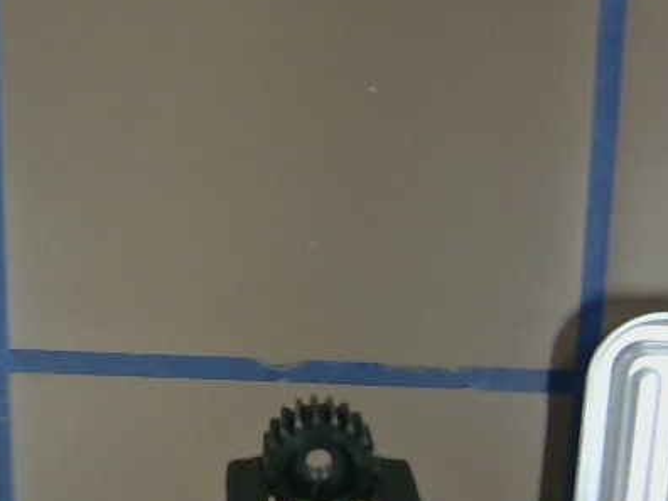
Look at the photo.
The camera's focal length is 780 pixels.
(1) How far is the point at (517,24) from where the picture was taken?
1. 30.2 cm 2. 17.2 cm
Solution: 1. 30.2 cm
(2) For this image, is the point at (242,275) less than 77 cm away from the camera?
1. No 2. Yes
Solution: 2. Yes
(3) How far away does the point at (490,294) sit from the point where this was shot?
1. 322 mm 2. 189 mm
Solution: 1. 322 mm
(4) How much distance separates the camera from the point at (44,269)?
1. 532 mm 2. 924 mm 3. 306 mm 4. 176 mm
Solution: 3. 306 mm
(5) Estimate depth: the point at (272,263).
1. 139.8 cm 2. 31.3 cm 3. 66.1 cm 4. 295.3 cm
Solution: 2. 31.3 cm
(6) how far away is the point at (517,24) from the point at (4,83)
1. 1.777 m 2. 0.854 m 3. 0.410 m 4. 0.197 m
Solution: 4. 0.197 m
